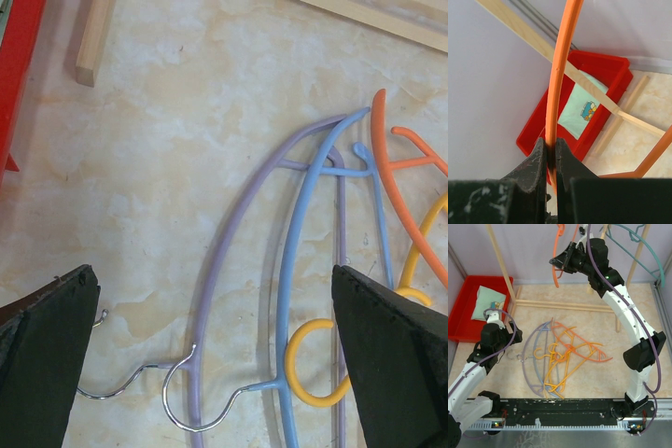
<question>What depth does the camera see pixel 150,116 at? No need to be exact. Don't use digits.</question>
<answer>Three hundred five millimetres</answer>
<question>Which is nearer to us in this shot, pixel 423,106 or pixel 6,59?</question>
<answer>Pixel 6,59</answer>
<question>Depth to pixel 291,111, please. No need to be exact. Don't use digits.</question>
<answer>Three hundred forty millimetres</answer>
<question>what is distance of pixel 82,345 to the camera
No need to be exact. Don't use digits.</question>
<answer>One hundred thirty-two millimetres</answer>
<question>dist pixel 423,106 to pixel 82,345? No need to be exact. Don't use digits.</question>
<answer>Three hundred seventy-four millimetres</answer>
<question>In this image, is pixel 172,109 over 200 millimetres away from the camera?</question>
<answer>Yes</answer>
